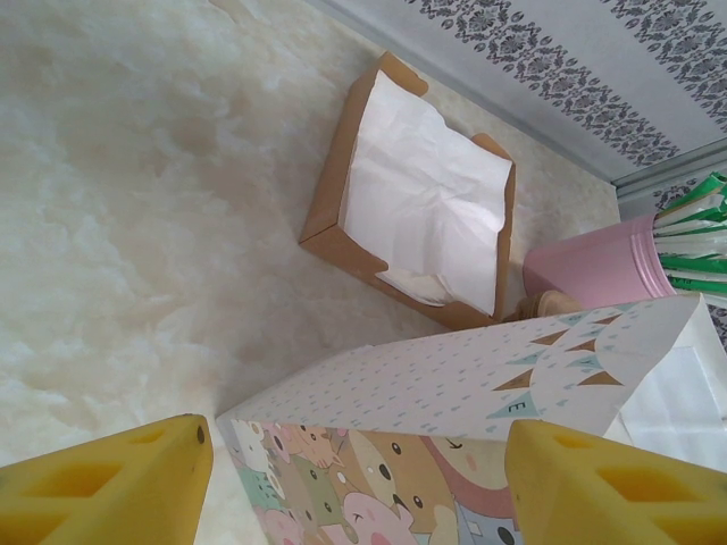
left/right shift for the box seen at (324, 239):
left by 1.1 in
the box seen at (324, 239) distance to camera:
14.5 in
